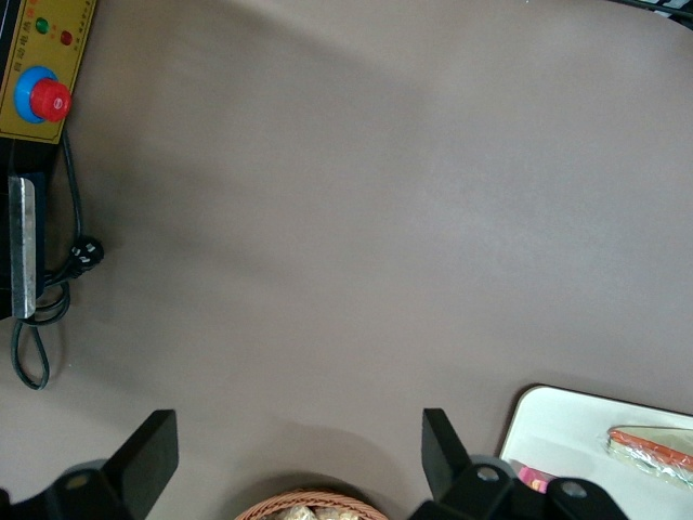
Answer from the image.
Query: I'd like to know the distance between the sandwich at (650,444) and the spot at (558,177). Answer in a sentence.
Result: The direct distance between the sandwich at (650,444) and the spot at (558,177) works out to 353 millimetres.
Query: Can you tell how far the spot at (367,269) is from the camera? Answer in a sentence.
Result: In camera coordinates, the spot at (367,269) has a depth of 523 millimetres.
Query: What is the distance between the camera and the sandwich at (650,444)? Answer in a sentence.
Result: The sandwich at (650,444) has a depth from the camera of 521 millimetres.
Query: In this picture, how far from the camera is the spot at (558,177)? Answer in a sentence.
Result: The photo places the spot at (558,177) at a depth of 498 millimetres.
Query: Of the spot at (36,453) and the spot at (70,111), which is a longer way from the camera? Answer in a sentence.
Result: Of the spot at (36,453) and the spot at (70,111), the one farther from the camera is the spot at (36,453).
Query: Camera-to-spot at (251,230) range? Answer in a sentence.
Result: The spot at (251,230) is at a depth of 517 millimetres.
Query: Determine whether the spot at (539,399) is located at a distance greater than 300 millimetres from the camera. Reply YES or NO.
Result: YES
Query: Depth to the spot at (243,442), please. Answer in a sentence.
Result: Judging by eye, the spot at (243,442) is 569 millimetres from the camera.
